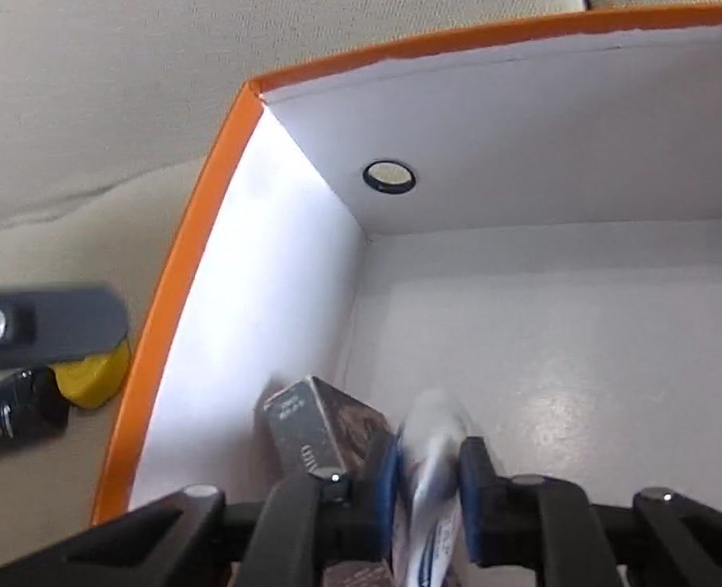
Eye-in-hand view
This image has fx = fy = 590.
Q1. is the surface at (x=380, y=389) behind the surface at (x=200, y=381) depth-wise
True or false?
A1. true

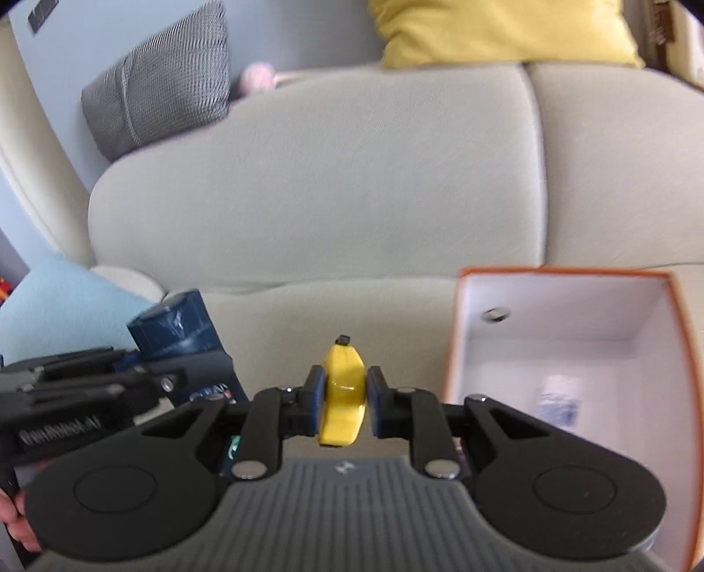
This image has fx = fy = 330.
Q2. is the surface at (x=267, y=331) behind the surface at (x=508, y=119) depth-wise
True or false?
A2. true

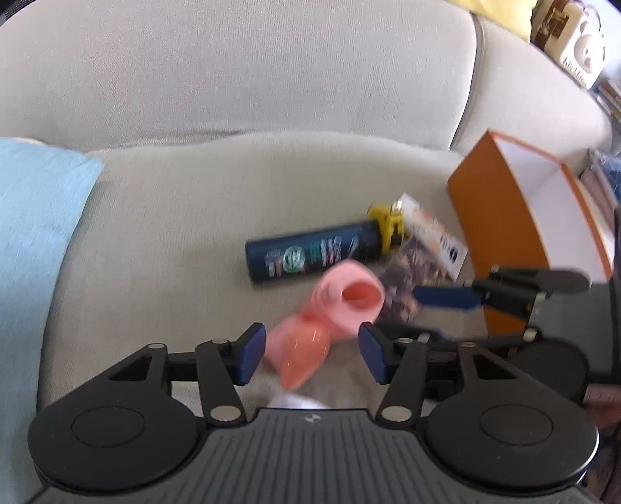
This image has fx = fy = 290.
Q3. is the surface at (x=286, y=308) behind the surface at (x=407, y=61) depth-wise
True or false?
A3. false

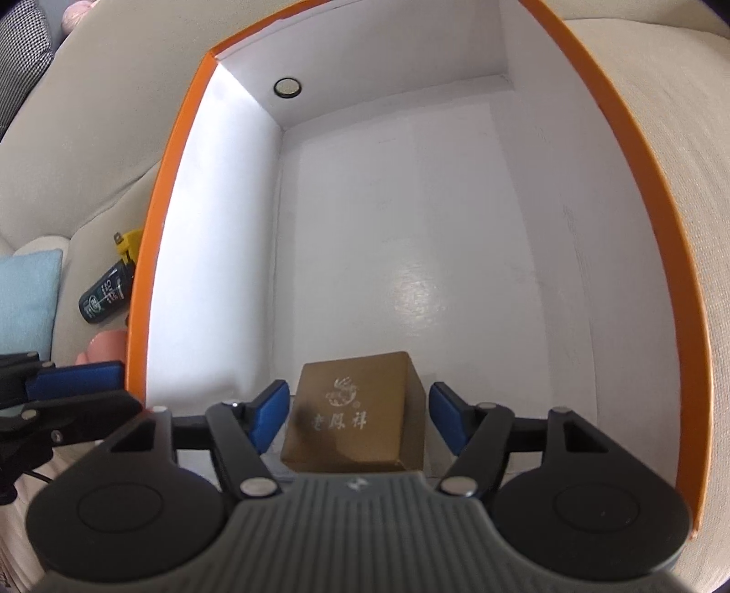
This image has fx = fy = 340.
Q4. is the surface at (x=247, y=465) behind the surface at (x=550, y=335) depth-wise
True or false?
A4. false

